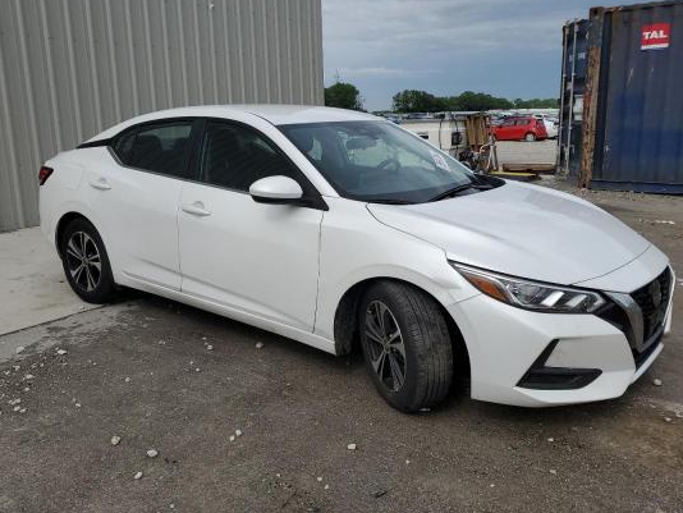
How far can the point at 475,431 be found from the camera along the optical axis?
9.65 feet

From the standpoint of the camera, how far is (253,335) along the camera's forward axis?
4.14 meters

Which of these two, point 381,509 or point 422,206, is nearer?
point 381,509

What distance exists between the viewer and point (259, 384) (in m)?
3.47

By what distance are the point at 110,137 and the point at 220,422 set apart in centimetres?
257

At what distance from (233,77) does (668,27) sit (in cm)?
666

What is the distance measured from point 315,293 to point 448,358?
801 millimetres

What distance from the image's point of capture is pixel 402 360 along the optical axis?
3.01 meters

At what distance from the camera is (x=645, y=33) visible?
31.5 feet

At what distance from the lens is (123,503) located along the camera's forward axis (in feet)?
8.10

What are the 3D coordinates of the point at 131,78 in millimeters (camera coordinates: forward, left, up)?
(8343, 2861, 2417)

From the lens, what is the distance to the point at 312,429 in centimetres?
301

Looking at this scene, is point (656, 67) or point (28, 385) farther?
point (656, 67)

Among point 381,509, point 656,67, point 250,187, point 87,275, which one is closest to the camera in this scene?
point 381,509

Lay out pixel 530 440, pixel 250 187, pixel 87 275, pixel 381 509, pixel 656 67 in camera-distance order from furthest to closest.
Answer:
pixel 656 67 → pixel 87 275 → pixel 250 187 → pixel 530 440 → pixel 381 509

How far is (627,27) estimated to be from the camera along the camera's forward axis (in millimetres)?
9753

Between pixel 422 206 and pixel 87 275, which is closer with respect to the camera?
pixel 422 206

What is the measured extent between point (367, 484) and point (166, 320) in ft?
7.78

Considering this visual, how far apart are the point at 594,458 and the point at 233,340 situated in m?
2.27

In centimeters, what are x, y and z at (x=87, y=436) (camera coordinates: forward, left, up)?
(296, 122, -87)

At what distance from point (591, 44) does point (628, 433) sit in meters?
8.72

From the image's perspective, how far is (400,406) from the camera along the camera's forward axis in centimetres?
305

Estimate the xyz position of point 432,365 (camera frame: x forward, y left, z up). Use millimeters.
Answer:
(2859, -418, -498)
